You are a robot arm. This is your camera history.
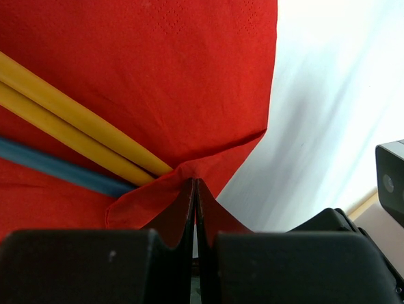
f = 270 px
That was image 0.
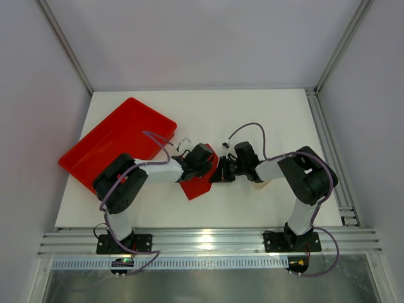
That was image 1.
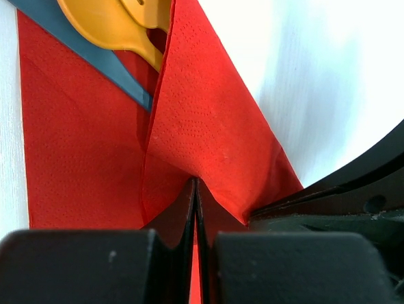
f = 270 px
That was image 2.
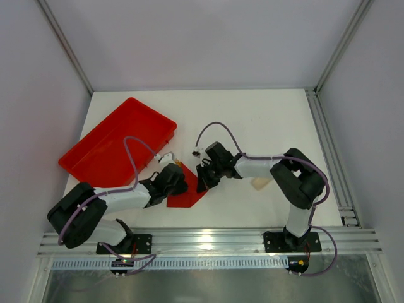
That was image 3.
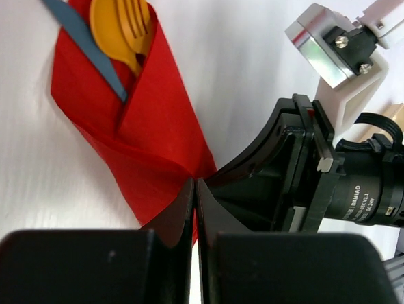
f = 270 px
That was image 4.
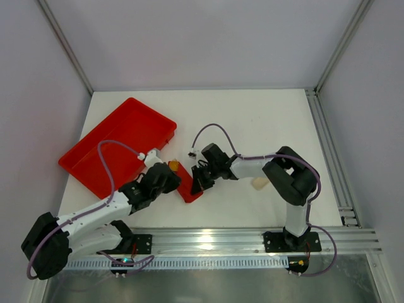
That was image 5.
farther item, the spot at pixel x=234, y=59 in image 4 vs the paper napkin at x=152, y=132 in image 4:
The spot at pixel x=234, y=59 in image 4
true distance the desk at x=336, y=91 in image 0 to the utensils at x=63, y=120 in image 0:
195 millimeters
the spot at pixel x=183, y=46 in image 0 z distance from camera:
125 millimeters
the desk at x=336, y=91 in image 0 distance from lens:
211 millimeters
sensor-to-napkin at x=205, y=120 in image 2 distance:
135 millimeters
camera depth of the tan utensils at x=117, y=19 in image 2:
104 millimeters
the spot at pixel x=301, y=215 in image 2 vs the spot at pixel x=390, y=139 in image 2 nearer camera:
The spot at pixel x=390, y=139 in image 2
